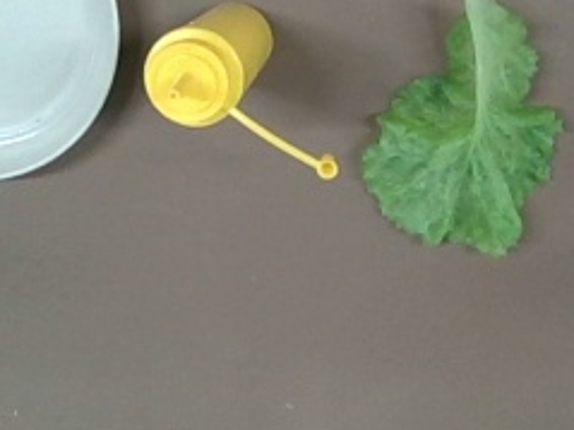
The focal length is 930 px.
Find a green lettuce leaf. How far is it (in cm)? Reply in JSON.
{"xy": [455, 162], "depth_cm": 57.4}
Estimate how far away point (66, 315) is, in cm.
62.7
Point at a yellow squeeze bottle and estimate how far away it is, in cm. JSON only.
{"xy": [205, 63], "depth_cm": 42.6}
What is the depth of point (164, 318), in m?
0.626
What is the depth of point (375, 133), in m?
0.590
